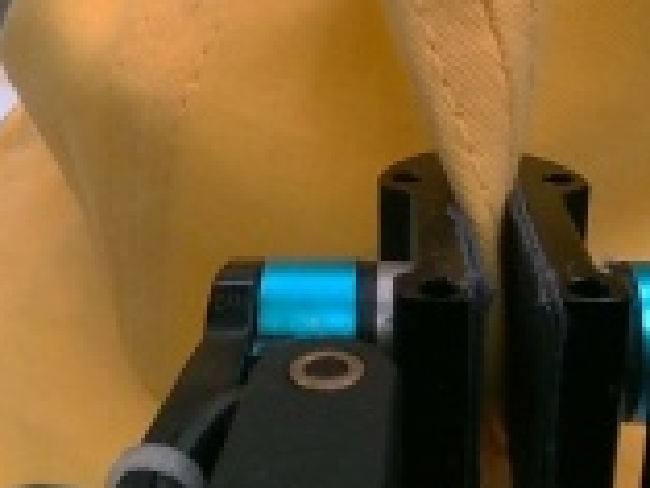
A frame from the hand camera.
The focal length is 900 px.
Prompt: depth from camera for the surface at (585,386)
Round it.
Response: 8 cm

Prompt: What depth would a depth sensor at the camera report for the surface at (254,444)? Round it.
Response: 6 cm

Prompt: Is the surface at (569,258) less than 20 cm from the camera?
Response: Yep

